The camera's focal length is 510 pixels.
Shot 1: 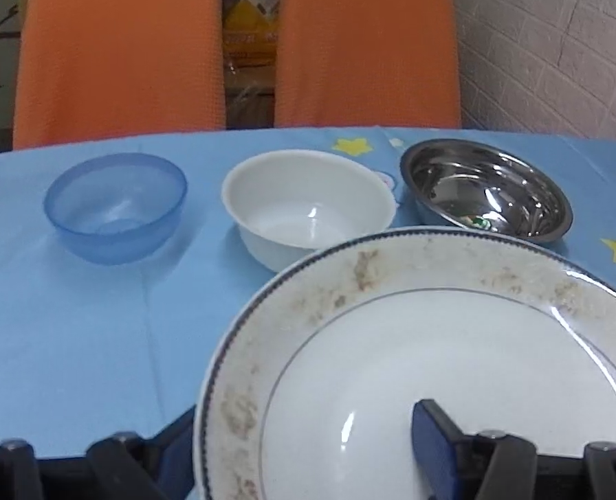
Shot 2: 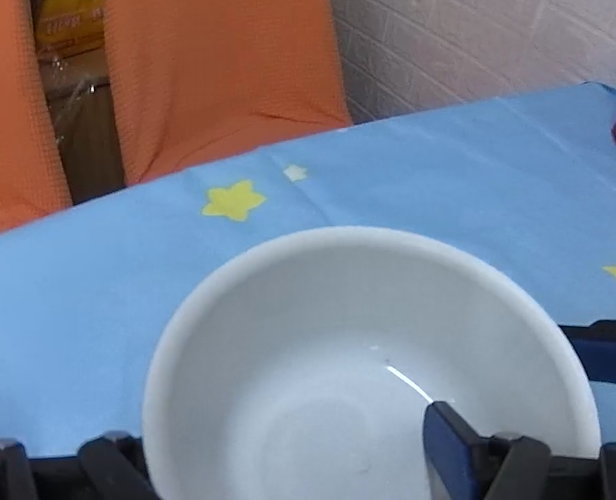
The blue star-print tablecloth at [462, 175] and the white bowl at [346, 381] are 10.0 inches apart.
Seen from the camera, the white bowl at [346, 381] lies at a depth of 6.2 inches.
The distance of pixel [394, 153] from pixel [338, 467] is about 10.8 inches.
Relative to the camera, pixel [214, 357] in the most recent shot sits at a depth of 5.3 inches.
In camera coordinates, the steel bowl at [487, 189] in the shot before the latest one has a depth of 16.4 inches.
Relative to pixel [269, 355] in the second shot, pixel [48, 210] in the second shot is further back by 18.6 inches.
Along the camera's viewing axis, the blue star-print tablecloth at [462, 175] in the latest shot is 14.5 inches out.
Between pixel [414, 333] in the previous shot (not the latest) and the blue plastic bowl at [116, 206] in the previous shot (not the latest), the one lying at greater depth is the blue plastic bowl at [116, 206] in the previous shot (not the latest).
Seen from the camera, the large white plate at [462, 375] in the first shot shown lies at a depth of 6.8 inches.
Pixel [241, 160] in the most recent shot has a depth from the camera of 13.7 inches.
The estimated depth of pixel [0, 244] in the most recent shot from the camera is 10.7 inches.
